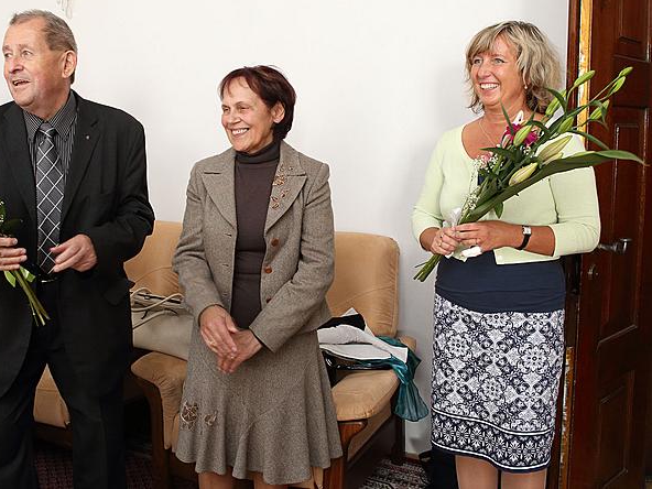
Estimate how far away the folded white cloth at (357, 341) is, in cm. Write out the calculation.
Edge pixels: (317, 336), (407, 352)
Physical size ≈ 35.7 cm
Size in pixels = sqrt((407 - 317)^2 + (352 - 336)^2) = 91 px
Focal length ≈ 760 px
Distance from the camera = focal length * physical size / size in pixels = 760 * 35.7 / 91 = 298.2 cm
